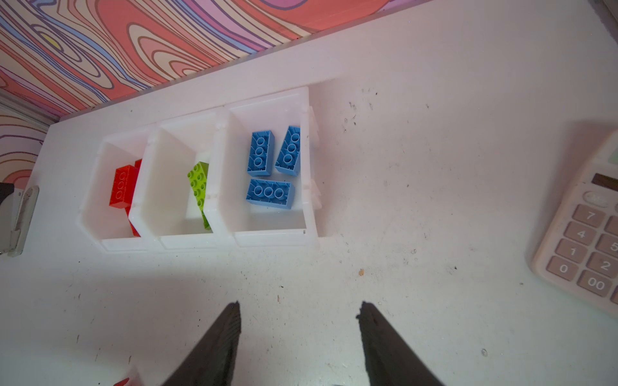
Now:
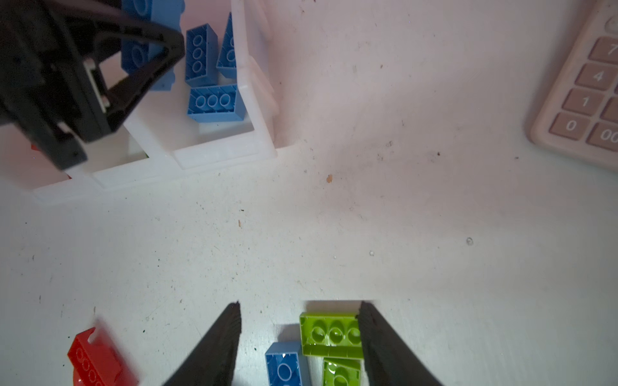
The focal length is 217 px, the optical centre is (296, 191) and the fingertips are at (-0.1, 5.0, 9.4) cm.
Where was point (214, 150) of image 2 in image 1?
[269, 237]
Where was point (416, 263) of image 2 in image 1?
[437, 365]
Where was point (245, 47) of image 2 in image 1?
[307, 163]
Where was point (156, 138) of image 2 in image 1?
[224, 221]
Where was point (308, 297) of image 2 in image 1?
[336, 381]
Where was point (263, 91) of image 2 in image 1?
[313, 194]
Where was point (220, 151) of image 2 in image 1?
[273, 238]
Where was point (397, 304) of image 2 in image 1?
out of view
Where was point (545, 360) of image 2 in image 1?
out of view
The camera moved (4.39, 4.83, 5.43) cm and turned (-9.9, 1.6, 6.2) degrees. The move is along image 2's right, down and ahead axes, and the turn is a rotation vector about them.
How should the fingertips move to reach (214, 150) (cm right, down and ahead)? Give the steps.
In image 1: (269, 237)
Lens distortion: small
With the camera's turn undone = (269, 237) rotated by (9.9, -1.6, -6.2) degrees = (267, 202)
Disparity in x = 267 − 214 = 53 px
Pixels from centre = 267 − 296 = -29 px
Depth = (focal length × move right − pixels from centre × move ahead) ÷ disparity = (217 × 4.39 − (-29) × 5.43) ÷ 53 = (952.63 − (-157.47)) ÷ 53 = 1110.1 ÷ 53 = 20.9 cm
Right of the camera ≈ -7.9 cm
Down from the camera ≈ -3.7 cm
Offset = (right, down, depth) − fingertips = (-7.9, -3.7, 20.9) − (-0.1, 5.0, 9.4) = (-7.8, -8.7, 11.5) cm
Would closing now pinch that exact spot? no
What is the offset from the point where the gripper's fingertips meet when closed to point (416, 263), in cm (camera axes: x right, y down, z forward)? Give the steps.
In image 1: (437, 365)
Lens distortion: small, but non-square pixels can throw off triangulation
Depth by eye ≈ 18.7 cm
Right of the camera ≈ 10.3 cm
Down from the camera ≈ 5.9 cm
Offset = (right, down, depth) − fingertips = (10.3, 5.9, 18.7) − (-0.1, 5.0, 9.4) = (10.4, 0.9, 9.3) cm
Would closing now pinch that exact spot? no
